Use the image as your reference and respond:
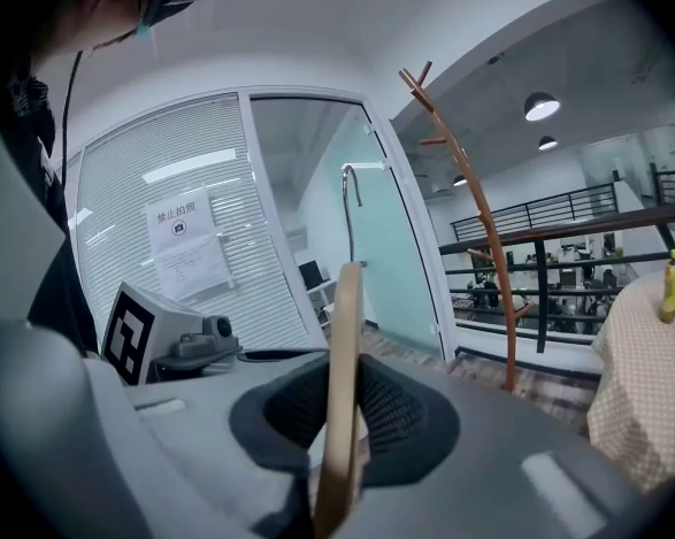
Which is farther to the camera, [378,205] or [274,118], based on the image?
[274,118]

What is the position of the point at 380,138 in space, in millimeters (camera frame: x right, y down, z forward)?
(343, -1106, 1227)

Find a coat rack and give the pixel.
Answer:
(480,203)

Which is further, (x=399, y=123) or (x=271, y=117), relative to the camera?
(x=271, y=117)

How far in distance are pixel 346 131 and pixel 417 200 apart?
1099 mm

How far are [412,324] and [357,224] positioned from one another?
1.268m

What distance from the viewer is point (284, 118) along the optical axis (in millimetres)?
2249

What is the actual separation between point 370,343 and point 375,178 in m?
1.968

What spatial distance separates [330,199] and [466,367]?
8.176 feet

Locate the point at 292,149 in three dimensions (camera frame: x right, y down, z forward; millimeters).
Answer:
(-933, -2405, 3062)

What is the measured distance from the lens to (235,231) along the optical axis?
0.751 metres

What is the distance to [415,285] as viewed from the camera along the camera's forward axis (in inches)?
57.43

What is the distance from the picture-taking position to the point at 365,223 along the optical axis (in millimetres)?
1836

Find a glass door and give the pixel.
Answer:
[383, 251]

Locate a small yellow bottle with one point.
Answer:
(673,284)

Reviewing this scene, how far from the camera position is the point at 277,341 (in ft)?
2.630

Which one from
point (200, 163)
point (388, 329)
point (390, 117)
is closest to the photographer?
point (200, 163)

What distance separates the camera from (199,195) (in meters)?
0.685

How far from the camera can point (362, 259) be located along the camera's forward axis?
2108mm

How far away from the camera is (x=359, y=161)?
1572 millimetres
